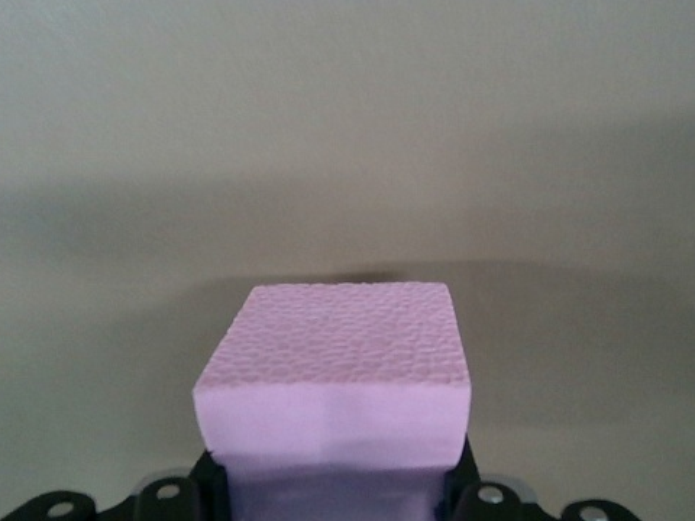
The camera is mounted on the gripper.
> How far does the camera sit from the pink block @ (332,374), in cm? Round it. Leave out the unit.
12
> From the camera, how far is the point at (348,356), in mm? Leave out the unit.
128
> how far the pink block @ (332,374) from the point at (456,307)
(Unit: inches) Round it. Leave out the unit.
4
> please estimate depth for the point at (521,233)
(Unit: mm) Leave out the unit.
204
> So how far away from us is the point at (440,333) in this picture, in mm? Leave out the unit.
138
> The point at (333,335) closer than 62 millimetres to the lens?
no
